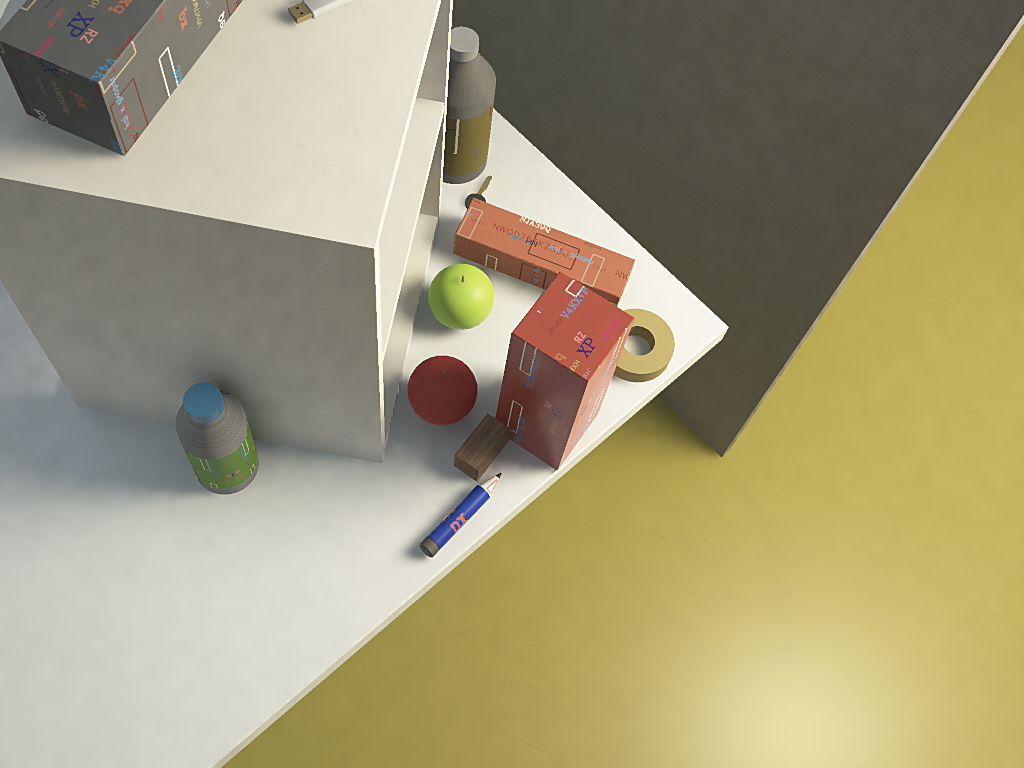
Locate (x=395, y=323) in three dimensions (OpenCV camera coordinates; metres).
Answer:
(-0.111, -0.058, 1.086)

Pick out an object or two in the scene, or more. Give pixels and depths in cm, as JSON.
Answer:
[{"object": "USB stick", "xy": [314, 8], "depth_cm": 78.0}]

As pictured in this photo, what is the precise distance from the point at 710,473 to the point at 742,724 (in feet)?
1.343

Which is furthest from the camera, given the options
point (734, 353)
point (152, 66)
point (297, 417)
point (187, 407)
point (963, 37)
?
point (734, 353)

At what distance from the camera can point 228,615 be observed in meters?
0.965

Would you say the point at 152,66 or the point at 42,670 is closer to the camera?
the point at 152,66

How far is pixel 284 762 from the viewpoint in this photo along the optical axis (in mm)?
1656

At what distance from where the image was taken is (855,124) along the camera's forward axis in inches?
48.25

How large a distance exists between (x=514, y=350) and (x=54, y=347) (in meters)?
0.375

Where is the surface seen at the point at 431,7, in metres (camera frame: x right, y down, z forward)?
(-0.056, -0.264, 0.799)

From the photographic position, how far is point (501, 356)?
1.095 m

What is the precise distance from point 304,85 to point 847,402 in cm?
145.1

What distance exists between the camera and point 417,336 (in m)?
1.096

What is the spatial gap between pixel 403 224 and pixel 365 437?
0.191 m

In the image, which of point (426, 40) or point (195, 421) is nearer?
point (426, 40)

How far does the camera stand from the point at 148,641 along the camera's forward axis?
95.0 centimetres

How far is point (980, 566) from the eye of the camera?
1.884 metres

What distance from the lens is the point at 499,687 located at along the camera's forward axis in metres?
1.730
